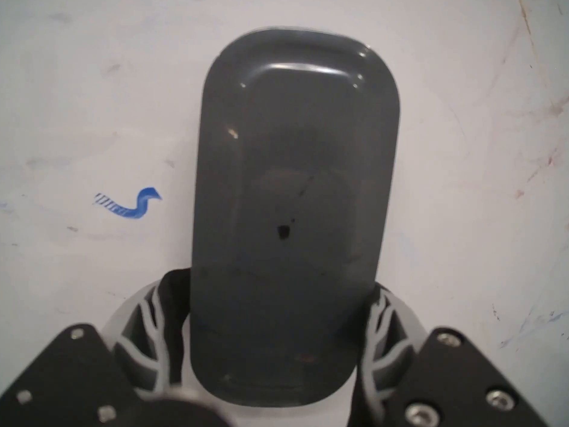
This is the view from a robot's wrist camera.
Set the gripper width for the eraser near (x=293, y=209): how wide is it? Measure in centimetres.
roughly 6.3 centimetres
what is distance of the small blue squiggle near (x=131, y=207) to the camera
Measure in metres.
0.102 metres, roughly.
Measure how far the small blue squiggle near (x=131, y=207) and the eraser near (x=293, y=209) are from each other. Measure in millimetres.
Close to 57 millimetres.
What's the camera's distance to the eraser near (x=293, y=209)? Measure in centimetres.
9.2 centimetres.
